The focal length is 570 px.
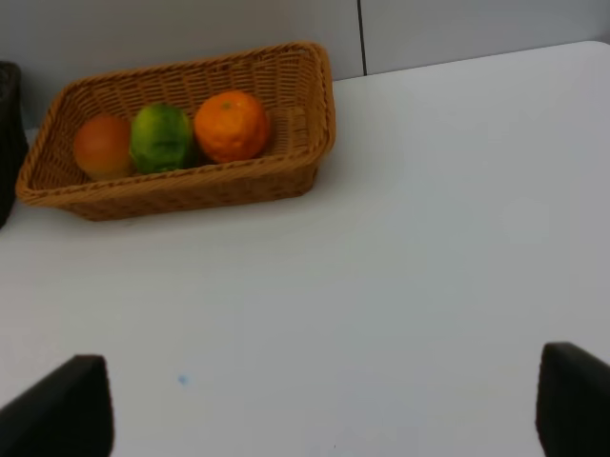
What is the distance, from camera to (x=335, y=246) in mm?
497

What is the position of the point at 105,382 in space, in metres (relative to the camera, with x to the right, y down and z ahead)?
(-0.041, 0.031, 0.119)

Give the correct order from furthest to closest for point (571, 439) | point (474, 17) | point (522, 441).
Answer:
1. point (474, 17)
2. point (522, 441)
3. point (571, 439)

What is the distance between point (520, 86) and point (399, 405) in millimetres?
383

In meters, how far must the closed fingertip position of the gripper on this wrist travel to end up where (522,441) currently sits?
0.291

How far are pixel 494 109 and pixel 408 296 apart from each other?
0.822 feet

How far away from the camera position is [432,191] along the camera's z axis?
523 mm

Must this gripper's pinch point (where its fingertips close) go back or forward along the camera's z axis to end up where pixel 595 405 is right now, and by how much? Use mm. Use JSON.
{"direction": "back", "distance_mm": 23}

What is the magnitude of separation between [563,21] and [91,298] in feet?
1.842

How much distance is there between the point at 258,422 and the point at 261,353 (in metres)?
0.054

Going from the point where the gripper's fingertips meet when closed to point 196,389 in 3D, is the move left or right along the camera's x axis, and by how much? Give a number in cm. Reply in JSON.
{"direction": "left", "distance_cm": 8.3}

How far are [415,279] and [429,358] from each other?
7.2 cm

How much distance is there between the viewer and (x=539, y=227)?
0.474 metres

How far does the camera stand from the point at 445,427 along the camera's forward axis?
1.227ft

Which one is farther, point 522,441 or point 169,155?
point 169,155

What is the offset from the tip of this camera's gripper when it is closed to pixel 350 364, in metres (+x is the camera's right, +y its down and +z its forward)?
(0.029, 0.065, 0.297)

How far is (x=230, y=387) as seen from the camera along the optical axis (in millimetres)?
421

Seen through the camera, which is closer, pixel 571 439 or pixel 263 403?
pixel 571 439

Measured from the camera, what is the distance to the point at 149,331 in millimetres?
468

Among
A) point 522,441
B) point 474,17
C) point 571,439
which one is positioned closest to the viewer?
point 571,439

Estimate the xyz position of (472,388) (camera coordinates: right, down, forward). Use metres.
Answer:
(0.113, 0.105, 0.389)

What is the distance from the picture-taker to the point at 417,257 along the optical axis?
1.552 feet

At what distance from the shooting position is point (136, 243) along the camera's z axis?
54.1cm

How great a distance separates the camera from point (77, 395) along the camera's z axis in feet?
0.342

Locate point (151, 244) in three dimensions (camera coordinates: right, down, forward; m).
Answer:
(-0.142, 0.011, 0.537)

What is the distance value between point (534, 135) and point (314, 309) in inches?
10.95

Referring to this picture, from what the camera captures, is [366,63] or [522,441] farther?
[366,63]
